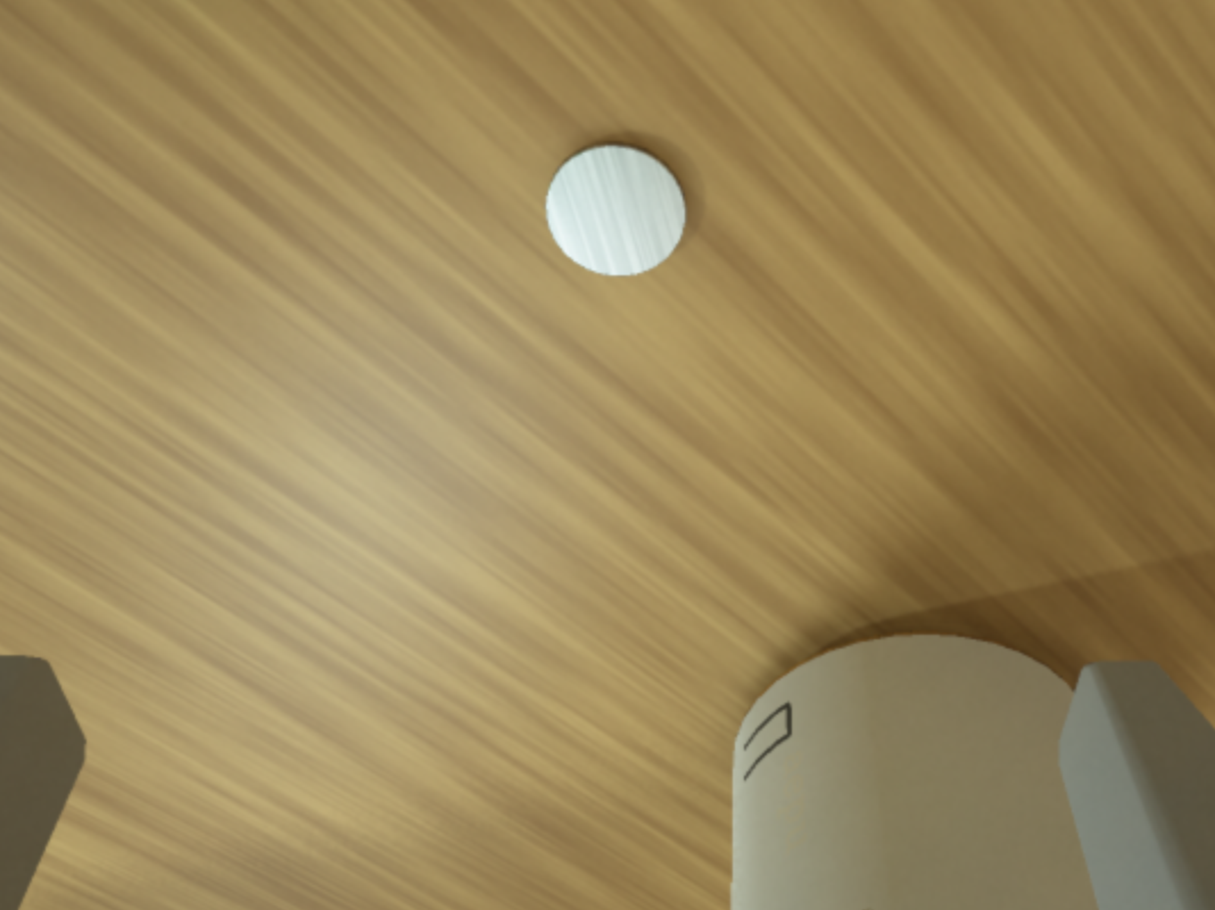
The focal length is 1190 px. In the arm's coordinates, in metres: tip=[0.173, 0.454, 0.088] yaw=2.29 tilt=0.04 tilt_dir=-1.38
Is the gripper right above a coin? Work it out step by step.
Coin: at (615, 208)
Where the gripper would land: (640, 251)
Error right in the image ≈ -0.004 m
Error up in the image ≈ 0.008 m
Image right, in the arm's axes = (cos(yaw), sin(yaw)) = (cos(2.29), sin(2.29)) = (-0.659, 0.752)
Image up, in the arm's axes = (-sin(yaw), cos(yaw)) = (-0.752, -0.659)
Move = error right * image right + error up * image up = -0.004 * (-0.659, 0.752) + 0.008 * (-0.752, -0.659) = (-0.003, -0.008) m
Goal = tip + move = (0.173, 0.454) + (-0.003, -0.008) = (0.170, 0.446) m
Length of the move = sqrt((-0.003)^2 + (-0.008)^2) = 0.009 m
Lined up (within 0.02 m)? 0.009 < 0.02, so yes
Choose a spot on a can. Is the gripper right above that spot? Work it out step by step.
Can: at (918, 883)
Where the gripper would land: (640, 251)
Error right in the image ≈ 0.046 m
Error up in the image ≈ -0.078 m
Image right, in the arm's axes = (cos(yaw), sin(yaw)) = (cos(2.29), sin(2.29)) = (-0.659, 0.752)
Image up, in the arm's axes = (-sin(yaw), cos(yaw)) = (-0.752, -0.659)
Move = error right * image right + error up * image up = 0.046 * (-0.659, 0.752) + (-0.078) * (-0.752, -0.659) = (0.028, 0.086) m
Goal = tip + move = (0.173, 0.454) + (0.028, 0.086) = (0.201, 0.540) m
Length of the move = sqrt(0.028^2 + 0.086^2) = 0.090 m
Lined up (within 0.02 m)? 0.090 >= 0.02, so no
